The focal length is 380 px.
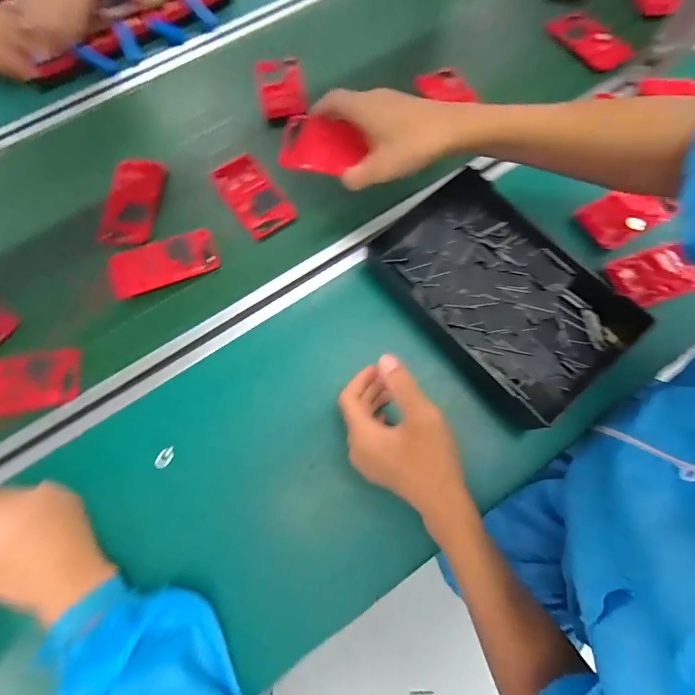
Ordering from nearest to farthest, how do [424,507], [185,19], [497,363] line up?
1. [424,507]
2. [497,363]
3. [185,19]

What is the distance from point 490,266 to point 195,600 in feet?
1.44

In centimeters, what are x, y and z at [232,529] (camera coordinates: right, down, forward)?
(-11.7, 18.5, 38.6)

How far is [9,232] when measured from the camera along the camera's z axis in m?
0.62

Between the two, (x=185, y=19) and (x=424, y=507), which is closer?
(x=424, y=507)

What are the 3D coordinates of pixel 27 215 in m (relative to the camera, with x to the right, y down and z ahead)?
(-0.517, -0.214, 0.614)

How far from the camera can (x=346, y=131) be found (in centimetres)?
39.4

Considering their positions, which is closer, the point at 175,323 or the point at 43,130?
the point at 175,323

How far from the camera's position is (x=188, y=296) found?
18.03 inches

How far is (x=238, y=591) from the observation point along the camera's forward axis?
14.09 inches

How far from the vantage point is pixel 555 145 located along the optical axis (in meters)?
0.36

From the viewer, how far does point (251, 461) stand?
419mm

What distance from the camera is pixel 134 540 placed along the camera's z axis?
0.36 m

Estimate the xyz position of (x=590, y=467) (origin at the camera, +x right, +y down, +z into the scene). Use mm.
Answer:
(223, 111, 349)

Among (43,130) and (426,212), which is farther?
(43,130)

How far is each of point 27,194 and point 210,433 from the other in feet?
1.71

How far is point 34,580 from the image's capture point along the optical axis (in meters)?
0.31

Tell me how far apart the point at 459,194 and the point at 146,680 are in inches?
21.03

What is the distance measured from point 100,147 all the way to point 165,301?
0.32 metres

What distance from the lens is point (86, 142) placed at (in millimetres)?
571

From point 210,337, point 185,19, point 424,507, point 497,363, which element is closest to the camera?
point 424,507

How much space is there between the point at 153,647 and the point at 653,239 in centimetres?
66.3

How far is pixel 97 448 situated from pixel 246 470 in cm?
14.8
